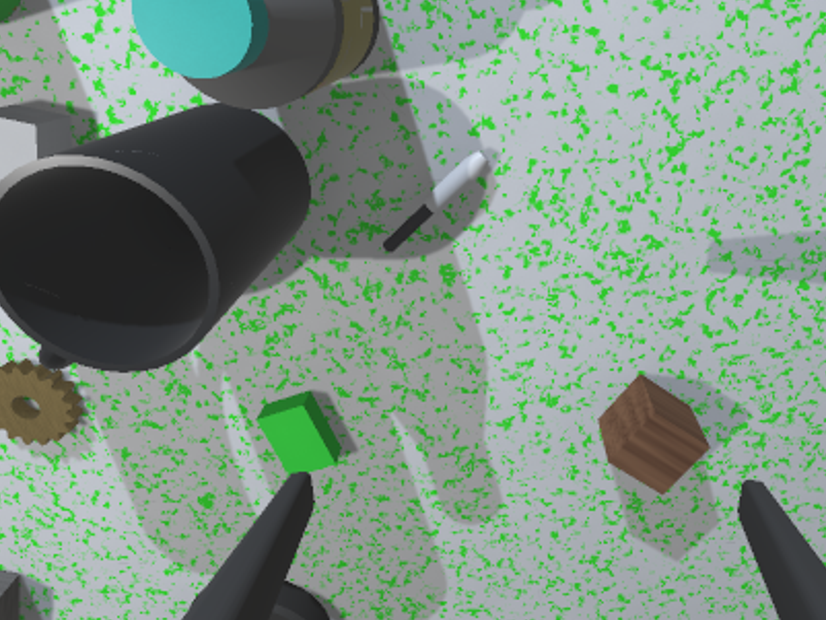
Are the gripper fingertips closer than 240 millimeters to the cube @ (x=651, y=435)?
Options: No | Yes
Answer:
Yes
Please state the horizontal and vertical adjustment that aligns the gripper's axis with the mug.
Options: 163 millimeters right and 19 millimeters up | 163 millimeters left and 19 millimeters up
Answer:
163 millimeters left and 19 millimeters up
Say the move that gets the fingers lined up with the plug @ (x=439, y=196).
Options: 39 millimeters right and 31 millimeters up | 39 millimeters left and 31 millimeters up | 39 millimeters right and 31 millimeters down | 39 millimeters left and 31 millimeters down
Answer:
39 millimeters left and 31 millimeters up
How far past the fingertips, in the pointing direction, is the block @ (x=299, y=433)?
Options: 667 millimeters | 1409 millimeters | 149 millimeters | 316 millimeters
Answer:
149 millimeters
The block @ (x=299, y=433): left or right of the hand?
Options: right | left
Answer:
left
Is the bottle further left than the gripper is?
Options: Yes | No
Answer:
Yes
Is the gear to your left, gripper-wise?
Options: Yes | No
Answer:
Yes
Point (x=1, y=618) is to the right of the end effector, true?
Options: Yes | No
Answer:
No
